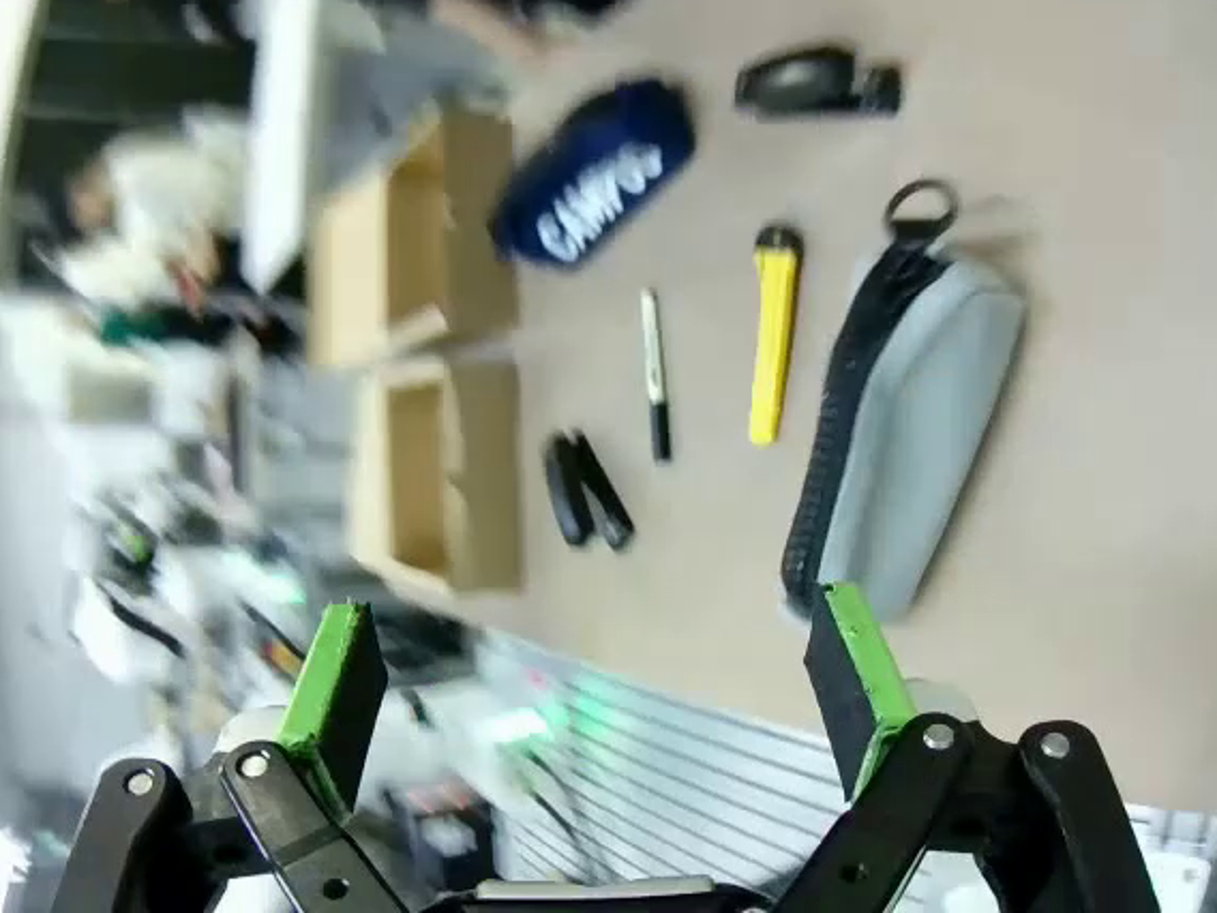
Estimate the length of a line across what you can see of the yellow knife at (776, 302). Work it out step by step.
True size ≈ 14.6 cm
Endpoints: (772, 442), (779, 224)
Size in pixels = √((779 - 772)² + (442 - 224)²) = 218 px
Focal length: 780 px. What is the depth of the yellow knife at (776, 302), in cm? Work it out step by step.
Depth = focal length · true size / size in pixels = 780 · 14.6 / 218 = 52.2 cm
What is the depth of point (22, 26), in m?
4.524
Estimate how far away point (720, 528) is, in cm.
55.9
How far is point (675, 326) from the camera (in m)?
0.604
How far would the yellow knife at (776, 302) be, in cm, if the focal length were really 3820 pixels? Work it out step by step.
Depth = focal length · true size / size in pixels = 3820 · 14.6 / 218 = 255.8 cm
